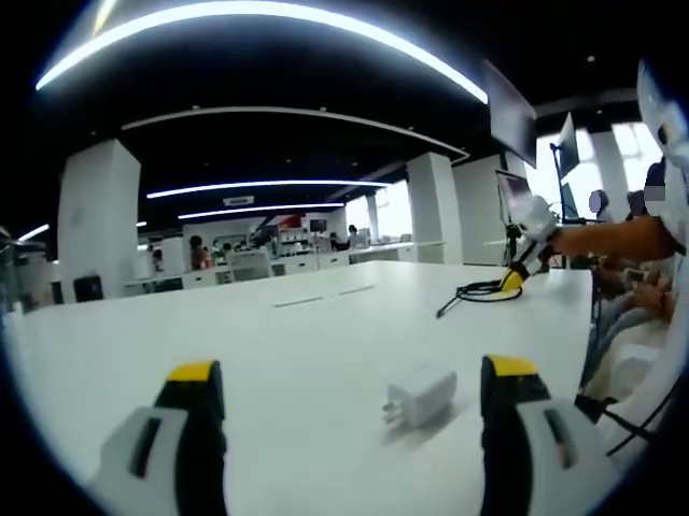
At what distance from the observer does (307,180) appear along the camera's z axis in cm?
516.8

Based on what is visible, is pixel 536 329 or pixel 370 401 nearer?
pixel 370 401

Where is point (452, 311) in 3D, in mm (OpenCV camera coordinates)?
(190, 99, 375)

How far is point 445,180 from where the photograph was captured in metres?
4.29

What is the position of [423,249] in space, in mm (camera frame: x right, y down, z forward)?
(1396, -136, 4069)

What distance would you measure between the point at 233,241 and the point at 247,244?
44.1 cm

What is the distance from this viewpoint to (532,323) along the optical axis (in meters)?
0.24

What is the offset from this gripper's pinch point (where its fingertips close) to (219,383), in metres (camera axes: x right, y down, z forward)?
(-0.060, 0.011, -0.040)

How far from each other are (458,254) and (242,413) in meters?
4.85

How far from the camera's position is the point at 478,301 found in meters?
0.39

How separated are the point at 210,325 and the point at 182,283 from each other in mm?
2099

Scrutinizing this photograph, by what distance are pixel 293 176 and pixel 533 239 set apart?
5247 millimetres

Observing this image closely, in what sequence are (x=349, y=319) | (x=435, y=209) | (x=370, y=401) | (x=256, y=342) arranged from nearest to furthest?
(x=370, y=401) → (x=256, y=342) → (x=349, y=319) → (x=435, y=209)

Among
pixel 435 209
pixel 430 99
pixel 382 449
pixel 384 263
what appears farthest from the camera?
pixel 435 209

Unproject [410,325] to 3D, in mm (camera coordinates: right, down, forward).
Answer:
(100, 110, 346)

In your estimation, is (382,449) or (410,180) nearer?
(382,449)

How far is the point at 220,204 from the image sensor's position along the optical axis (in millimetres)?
5402

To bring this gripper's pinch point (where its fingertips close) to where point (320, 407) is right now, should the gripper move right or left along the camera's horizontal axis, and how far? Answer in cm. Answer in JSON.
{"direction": "left", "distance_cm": 2.3}

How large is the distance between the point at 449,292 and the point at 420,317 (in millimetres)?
168

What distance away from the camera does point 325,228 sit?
569.6cm

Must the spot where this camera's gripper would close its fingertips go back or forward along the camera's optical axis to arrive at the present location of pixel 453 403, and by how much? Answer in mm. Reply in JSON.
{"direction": "forward", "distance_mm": 22}

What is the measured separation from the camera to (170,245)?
1880 millimetres

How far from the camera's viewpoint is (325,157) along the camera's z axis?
4263 mm

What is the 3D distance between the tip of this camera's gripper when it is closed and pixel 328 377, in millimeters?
126

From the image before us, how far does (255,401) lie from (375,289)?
1.616 ft

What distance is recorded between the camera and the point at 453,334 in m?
0.28

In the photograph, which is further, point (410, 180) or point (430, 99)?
point (410, 180)
